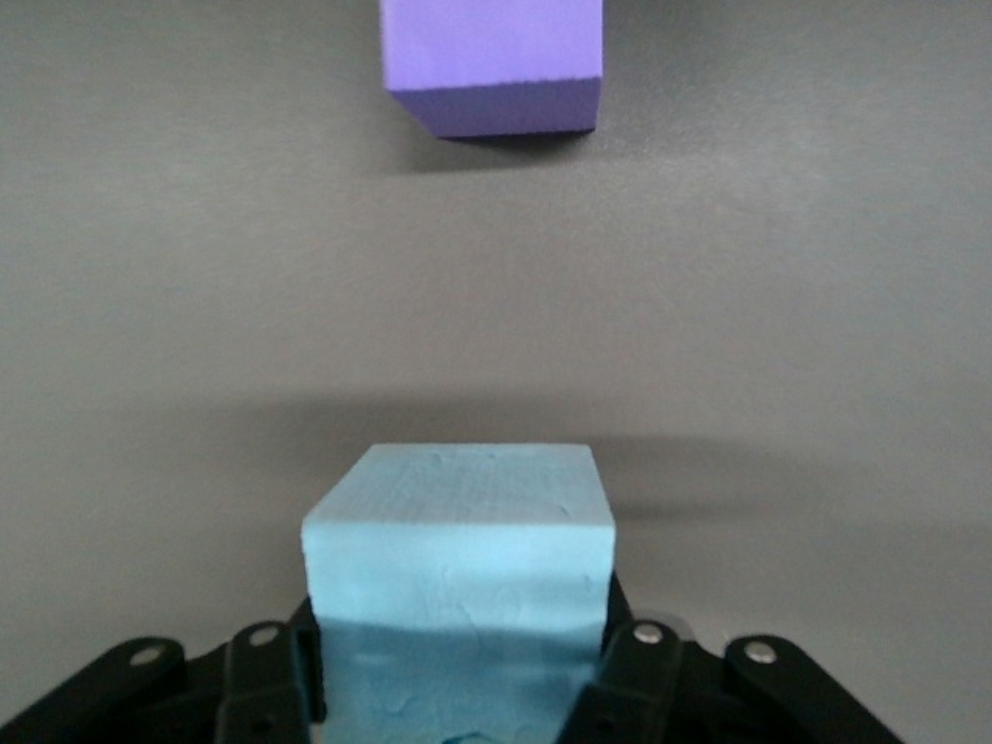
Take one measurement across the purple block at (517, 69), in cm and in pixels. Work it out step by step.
True size ≈ 5.8 cm
Edge pixels: (383, 69), (602, 69)
Size in pixels = 602 − 383 = 219 px
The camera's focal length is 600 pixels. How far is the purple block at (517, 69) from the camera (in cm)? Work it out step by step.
Depth = focal length × true size / size in pixels = 600 × 5.8 / 219 = 15.9 cm
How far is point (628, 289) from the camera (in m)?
0.220
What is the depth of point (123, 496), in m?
0.259
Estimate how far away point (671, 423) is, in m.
0.226
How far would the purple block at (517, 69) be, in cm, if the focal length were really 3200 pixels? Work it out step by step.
Depth = focal length × true size / size in pixels = 3200 × 5.8 / 219 = 84.7 cm
